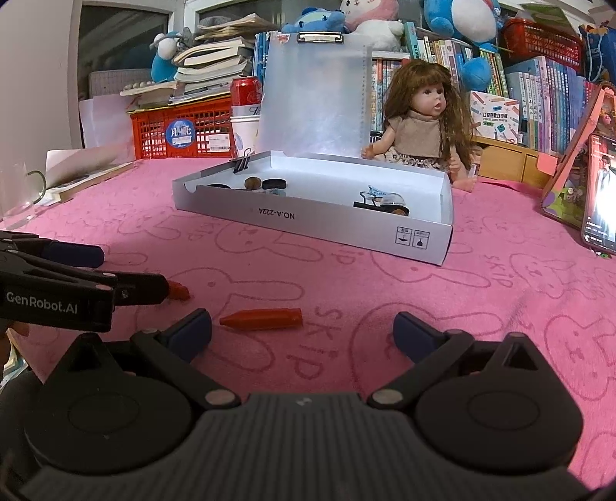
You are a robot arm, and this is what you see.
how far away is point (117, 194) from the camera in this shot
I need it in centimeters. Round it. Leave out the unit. 40
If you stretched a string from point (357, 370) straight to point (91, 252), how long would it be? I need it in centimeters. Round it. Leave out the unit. 22
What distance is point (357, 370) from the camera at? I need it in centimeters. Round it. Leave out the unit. 13
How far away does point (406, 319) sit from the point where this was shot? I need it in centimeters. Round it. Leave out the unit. 12
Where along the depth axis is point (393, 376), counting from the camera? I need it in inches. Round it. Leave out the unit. 5
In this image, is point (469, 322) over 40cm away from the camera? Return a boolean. False
